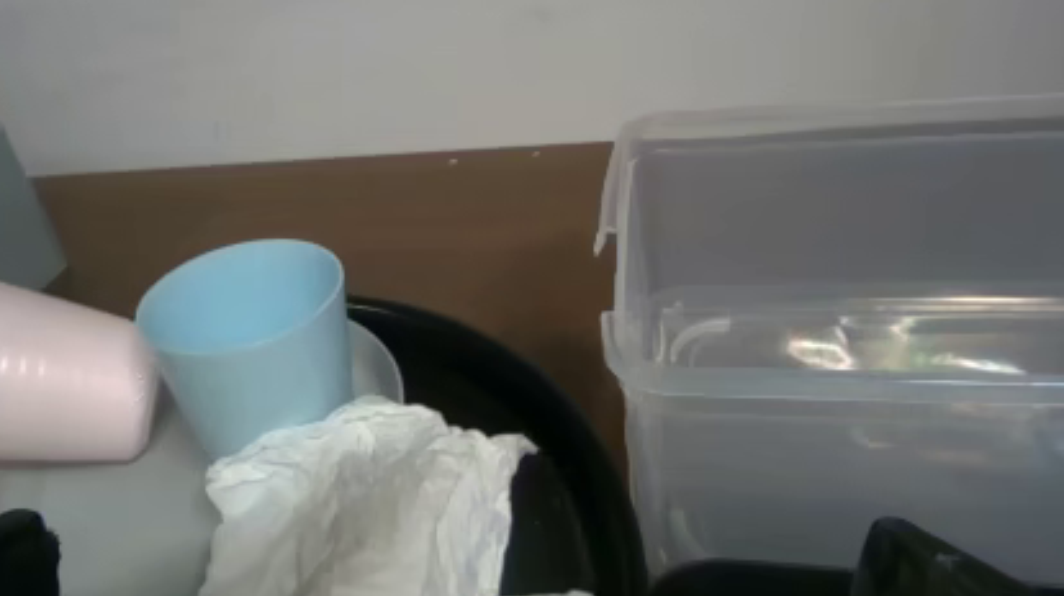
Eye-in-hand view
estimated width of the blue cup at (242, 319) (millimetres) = 71
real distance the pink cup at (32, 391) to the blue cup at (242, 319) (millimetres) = 82
